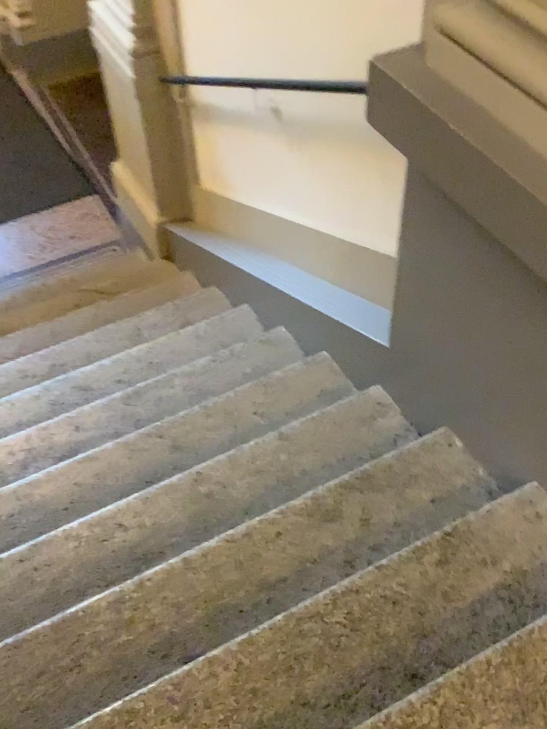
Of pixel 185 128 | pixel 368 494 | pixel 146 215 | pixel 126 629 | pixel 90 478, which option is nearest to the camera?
pixel 126 629

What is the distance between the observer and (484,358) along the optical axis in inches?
80.0

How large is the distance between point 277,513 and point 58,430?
1105mm

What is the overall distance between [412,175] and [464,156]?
0.37 metres

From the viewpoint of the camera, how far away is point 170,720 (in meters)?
1.67

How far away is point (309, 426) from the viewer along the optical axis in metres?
2.61

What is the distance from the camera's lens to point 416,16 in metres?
2.05

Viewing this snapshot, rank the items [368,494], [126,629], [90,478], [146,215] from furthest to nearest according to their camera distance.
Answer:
[146,215] > [90,478] > [368,494] > [126,629]

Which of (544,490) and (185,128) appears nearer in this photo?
(544,490)

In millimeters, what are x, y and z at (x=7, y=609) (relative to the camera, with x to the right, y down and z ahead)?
(-678, 624, 2157)

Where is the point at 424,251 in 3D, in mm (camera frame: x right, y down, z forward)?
(379, -283, 2104)

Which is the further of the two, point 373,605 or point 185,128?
point 185,128

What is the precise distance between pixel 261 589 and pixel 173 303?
2.15 m

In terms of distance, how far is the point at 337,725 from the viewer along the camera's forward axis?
5.29 feet

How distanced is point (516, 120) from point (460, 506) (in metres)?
0.98

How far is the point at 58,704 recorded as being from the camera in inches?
71.9

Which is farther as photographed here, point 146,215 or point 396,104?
point 146,215

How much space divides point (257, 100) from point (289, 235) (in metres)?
0.51

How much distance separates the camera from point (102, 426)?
2.94m

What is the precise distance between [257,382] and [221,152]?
1.17 m

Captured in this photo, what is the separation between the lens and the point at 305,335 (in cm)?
300

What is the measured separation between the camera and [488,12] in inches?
66.4

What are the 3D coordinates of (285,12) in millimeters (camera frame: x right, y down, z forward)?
(38, -1095, 2644)
